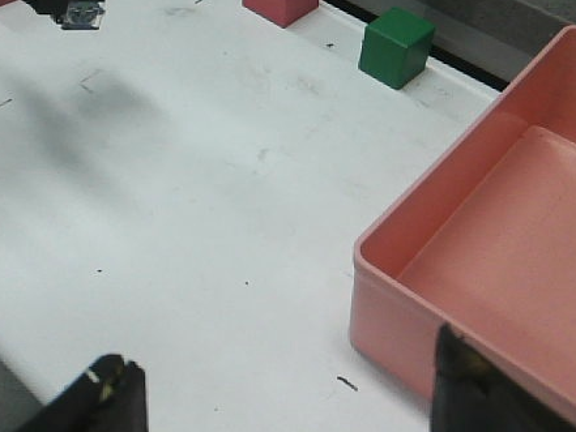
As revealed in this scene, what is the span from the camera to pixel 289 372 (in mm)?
426

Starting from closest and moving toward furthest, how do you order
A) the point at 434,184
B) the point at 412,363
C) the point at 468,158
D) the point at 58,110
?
1. the point at 412,363
2. the point at 434,184
3. the point at 468,158
4. the point at 58,110

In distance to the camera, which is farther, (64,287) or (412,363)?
(64,287)

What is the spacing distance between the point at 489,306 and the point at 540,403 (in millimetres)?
393

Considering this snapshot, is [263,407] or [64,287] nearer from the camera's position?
[263,407]

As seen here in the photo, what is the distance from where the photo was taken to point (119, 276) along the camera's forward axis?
464 mm

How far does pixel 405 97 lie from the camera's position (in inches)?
24.25

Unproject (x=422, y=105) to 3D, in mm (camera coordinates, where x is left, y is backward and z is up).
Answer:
(-126, -610, 104)

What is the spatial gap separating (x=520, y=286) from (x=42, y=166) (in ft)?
1.27

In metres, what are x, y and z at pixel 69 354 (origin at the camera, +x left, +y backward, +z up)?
(0.144, -0.422, -0.091)

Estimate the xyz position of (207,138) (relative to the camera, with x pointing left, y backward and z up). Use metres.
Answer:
(0.071, -0.563, 0.068)

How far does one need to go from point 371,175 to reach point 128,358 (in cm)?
25.1

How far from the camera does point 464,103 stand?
615mm

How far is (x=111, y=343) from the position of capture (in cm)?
42.9

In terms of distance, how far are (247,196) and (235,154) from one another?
49mm

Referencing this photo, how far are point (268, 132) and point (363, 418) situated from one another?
0.883 ft

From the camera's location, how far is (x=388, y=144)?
0.57m

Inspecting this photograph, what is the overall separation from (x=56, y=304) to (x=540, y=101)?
0.42 meters

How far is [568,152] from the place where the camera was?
57.6 cm

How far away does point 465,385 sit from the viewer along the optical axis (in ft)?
0.32

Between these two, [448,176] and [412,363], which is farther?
[448,176]

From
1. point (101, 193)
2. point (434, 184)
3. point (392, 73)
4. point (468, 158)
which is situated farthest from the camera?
point (392, 73)

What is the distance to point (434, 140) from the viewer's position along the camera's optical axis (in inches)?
22.87
